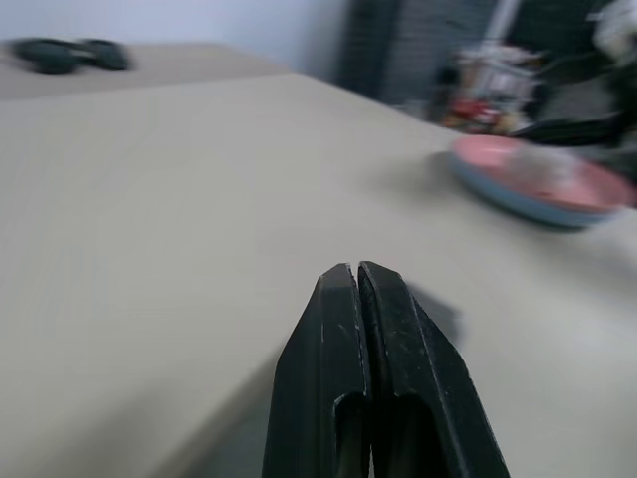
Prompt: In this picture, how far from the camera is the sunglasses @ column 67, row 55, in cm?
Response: 47cm

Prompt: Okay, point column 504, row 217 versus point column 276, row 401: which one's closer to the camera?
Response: point column 276, row 401

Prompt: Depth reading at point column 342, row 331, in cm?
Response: 7cm

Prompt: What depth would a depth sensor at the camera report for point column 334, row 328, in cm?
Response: 7cm

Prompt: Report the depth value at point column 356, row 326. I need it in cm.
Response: 7cm

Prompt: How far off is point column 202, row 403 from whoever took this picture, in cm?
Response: 16cm

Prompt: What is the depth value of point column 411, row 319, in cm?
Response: 7cm

